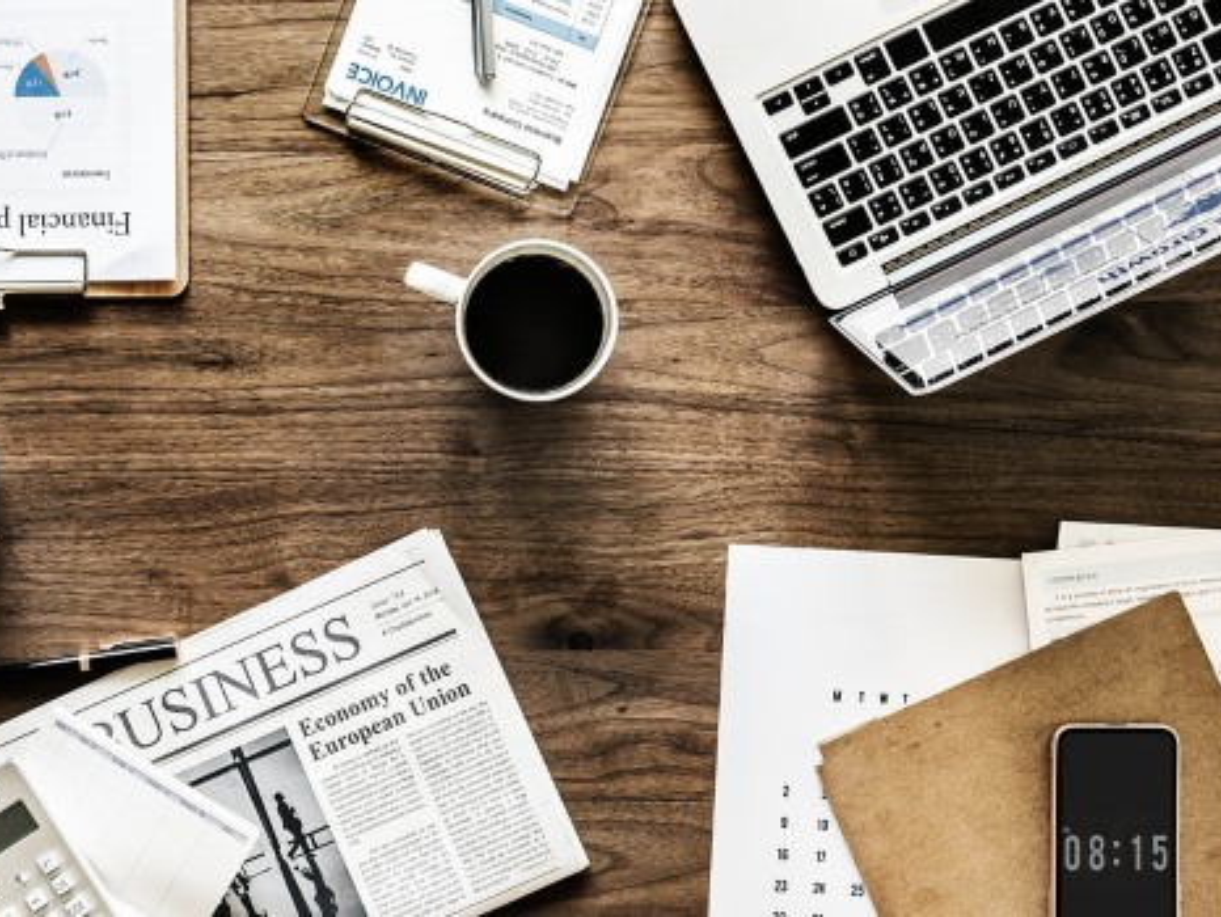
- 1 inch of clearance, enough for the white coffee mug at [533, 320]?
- no
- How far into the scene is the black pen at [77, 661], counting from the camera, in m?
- 1.646 metres
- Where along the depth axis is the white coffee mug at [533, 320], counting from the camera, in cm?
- 161.4 centimetres
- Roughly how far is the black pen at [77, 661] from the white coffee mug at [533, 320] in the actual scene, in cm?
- 32.5 centimetres
